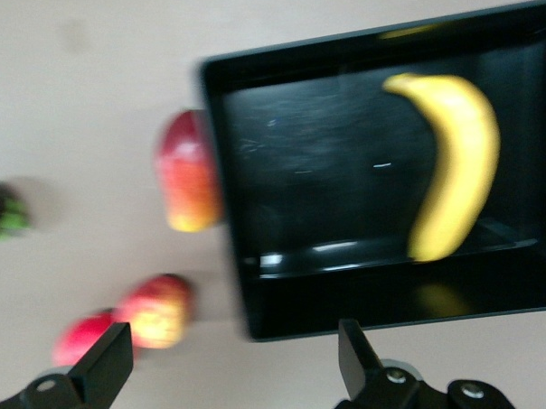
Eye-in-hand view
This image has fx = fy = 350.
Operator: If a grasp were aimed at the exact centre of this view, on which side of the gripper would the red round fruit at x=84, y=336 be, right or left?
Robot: left
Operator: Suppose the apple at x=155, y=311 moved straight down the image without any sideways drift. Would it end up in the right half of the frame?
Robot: no
